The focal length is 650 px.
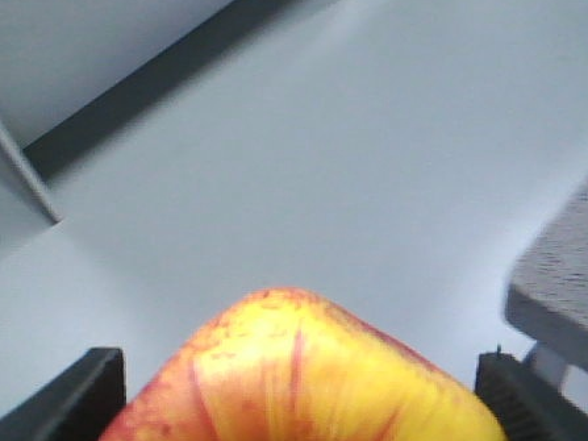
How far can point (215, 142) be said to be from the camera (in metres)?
1.723

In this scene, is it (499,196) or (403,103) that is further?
(403,103)

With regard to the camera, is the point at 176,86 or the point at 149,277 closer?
the point at 149,277

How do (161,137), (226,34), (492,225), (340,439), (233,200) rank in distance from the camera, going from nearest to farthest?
1. (340,439)
2. (492,225)
3. (233,200)
4. (161,137)
5. (226,34)

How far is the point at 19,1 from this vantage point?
1.632 meters

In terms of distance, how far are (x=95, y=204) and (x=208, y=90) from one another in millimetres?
472

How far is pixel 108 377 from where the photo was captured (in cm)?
10.6

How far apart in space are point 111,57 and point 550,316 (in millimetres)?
1783

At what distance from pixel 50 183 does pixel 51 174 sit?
33 mm

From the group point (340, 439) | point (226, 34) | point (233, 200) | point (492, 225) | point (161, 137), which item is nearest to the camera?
point (340, 439)

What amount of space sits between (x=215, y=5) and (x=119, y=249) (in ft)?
3.133

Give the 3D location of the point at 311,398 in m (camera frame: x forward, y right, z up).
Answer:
(0.087, 0.002, -0.024)

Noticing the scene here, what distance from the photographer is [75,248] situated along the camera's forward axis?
156.7 centimetres

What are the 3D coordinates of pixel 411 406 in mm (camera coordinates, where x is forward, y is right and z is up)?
(88, 16, -25)

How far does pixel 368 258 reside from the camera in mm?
1410

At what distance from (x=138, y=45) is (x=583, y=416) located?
2.006 meters

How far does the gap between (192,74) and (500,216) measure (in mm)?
994

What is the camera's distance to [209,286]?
1431 millimetres

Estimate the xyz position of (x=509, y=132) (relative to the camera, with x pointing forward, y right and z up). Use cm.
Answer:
(157.6, 52.3, 21.4)

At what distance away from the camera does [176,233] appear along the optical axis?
1542mm

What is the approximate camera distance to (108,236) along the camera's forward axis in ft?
5.164

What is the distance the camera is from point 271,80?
1.845 m

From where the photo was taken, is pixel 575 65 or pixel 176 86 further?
pixel 176 86
